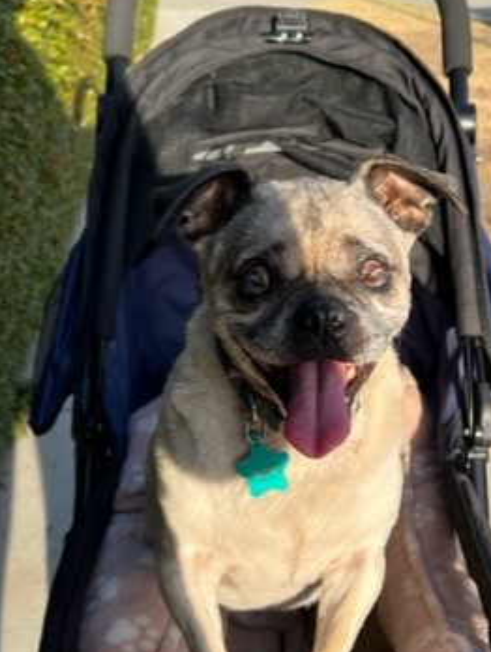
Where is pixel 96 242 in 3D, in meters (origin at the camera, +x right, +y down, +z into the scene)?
(-0.37, -0.21, 2.65)

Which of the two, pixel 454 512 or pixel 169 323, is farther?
pixel 169 323

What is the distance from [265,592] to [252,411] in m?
0.47

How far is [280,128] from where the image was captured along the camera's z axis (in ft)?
10.9

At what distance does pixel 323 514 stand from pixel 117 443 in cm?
77

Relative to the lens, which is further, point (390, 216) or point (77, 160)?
point (77, 160)

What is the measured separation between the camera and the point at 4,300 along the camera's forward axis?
4.09 metres

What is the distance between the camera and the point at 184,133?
3253 millimetres

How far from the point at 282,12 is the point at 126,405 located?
1.29m

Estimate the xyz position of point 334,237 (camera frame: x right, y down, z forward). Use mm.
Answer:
(211, -210, 2468)

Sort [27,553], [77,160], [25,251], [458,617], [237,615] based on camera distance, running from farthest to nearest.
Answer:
1. [77,160]
2. [25,251]
3. [27,553]
4. [237,615]
5. [458,617]

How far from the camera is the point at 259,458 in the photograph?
2.32 meters

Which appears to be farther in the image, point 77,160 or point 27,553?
point 77,160

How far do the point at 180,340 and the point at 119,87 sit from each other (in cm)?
109

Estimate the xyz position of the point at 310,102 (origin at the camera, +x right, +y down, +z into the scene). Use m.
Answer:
(0.20, -0.70, 3.26)

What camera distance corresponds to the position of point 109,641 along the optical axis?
234 cm

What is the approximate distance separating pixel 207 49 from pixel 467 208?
2.99 feet

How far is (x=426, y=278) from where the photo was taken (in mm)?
3337

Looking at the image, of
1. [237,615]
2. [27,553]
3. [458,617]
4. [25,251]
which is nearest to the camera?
[458,617]

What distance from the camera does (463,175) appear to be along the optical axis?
9.35ft

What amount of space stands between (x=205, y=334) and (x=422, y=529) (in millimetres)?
823

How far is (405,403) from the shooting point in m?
3.23

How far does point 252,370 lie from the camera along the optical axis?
2.28m
